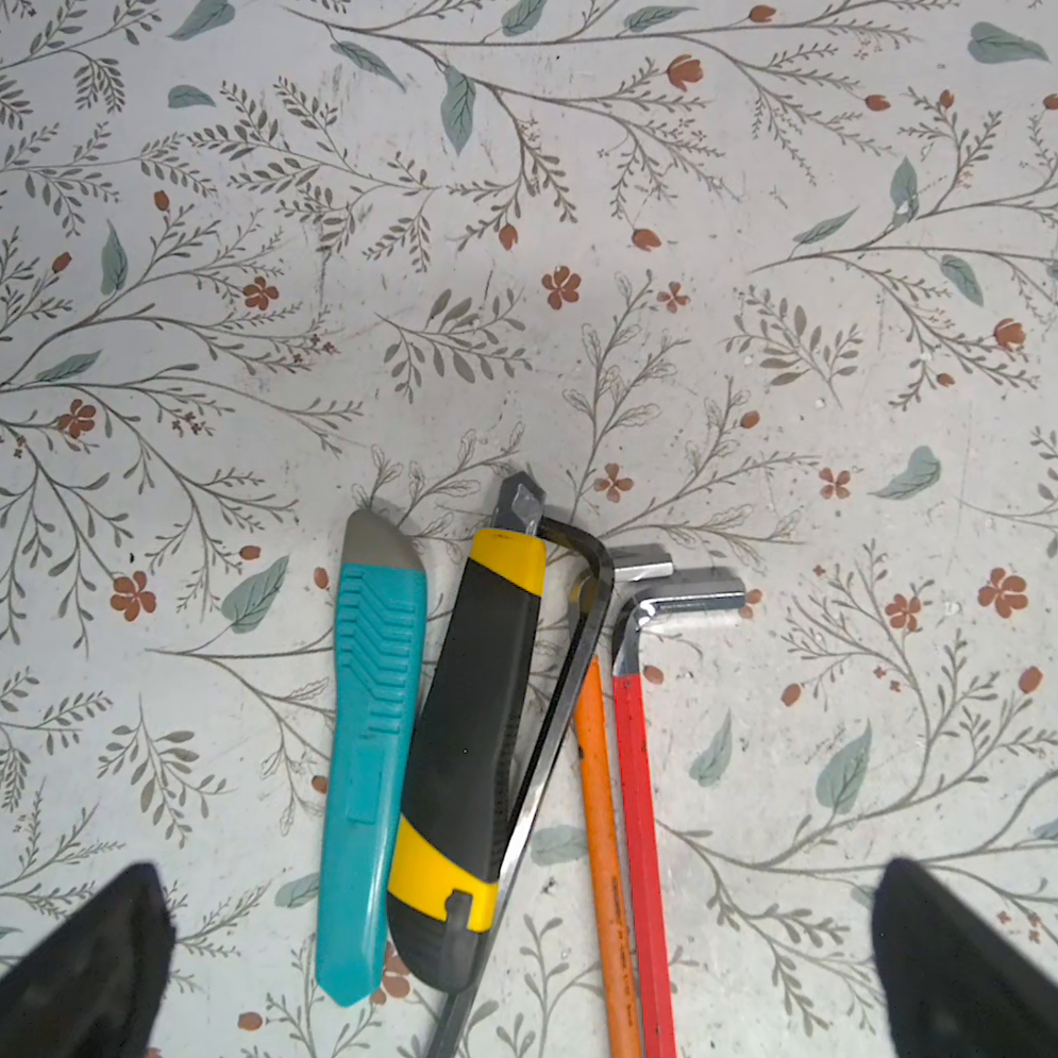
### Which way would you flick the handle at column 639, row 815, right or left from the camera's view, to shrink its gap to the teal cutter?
left

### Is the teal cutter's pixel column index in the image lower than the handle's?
yes

